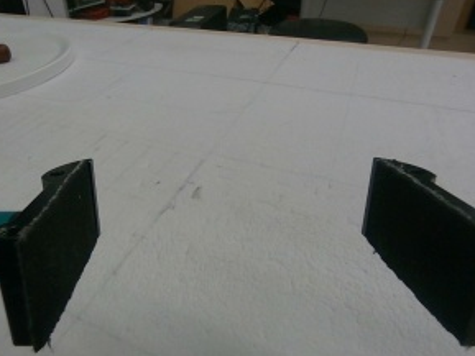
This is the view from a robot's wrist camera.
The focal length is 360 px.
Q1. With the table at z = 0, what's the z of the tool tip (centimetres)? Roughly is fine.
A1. 6

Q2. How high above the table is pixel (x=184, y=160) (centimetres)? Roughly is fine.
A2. 0

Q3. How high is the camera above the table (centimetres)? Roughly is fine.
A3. 13

